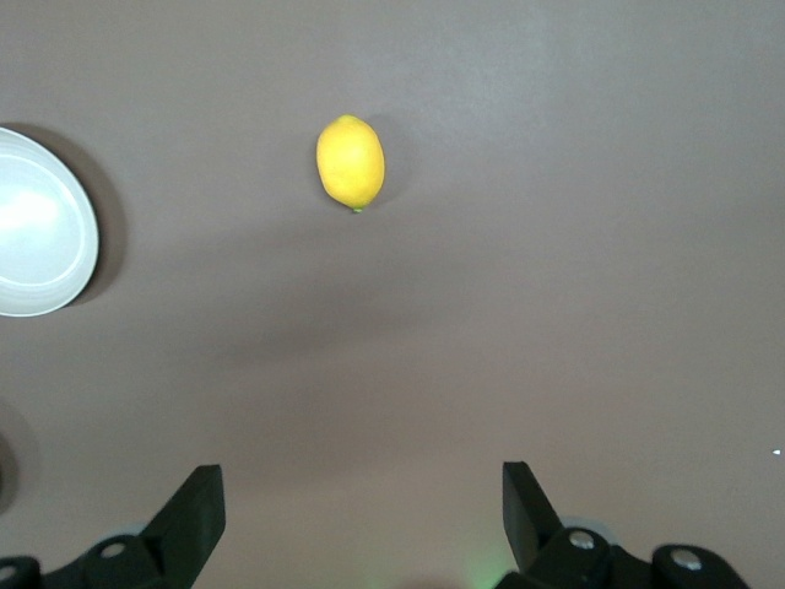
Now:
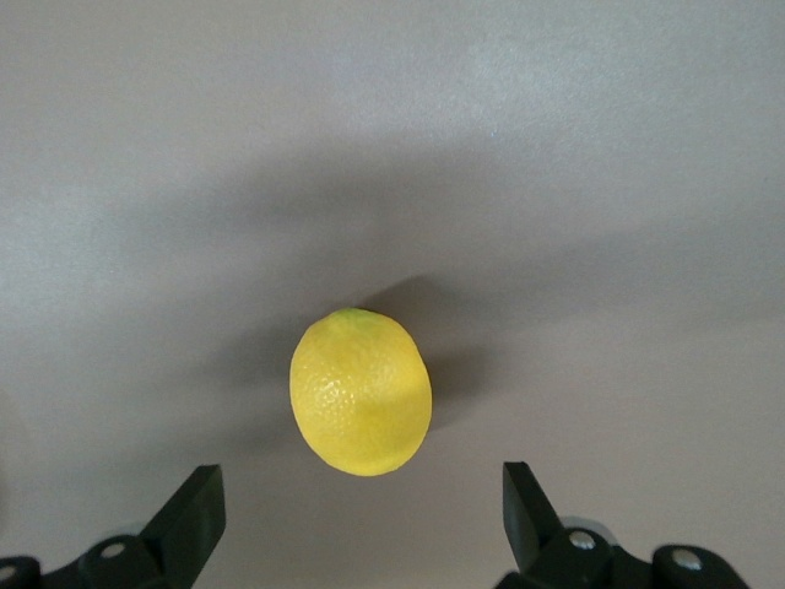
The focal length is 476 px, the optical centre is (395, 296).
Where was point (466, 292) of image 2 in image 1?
[407, 121]
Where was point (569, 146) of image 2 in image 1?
[458, 48]
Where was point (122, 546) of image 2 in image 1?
on the gripper
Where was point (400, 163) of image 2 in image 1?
[377, 51]
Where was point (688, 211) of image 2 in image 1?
[513, 84]
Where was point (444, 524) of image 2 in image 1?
[391, 262]
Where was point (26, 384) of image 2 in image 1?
[159, 167]
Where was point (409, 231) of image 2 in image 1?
[380, 87]
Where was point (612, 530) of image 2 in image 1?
[481, 266]
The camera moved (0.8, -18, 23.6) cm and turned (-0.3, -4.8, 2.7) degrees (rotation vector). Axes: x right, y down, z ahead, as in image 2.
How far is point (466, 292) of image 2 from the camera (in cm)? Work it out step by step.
Same point in image 1: (407, 121)
Lens distortion: small
With the camera's turn undone = (407, 121) rotated by (0.3, 4.8, -2.7) degrees = (439, 116)
Parallax in y = 116 - 292 = -176 px
Pixels from centre = 116 - 296 = -180 px
Depth = (focal length · move down - pixels from centre · move ahead) / parallax = (476 · (-18) - (-180) · 23.6) / (-176) = (-8568 - (-4248)) / (-176) = -4320 / (-176) = 24.5 cm
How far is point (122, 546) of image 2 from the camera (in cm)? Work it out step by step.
Same point in image 1: it moves with the camera, so can't triangulate
Depth ≈ 10.4 cm
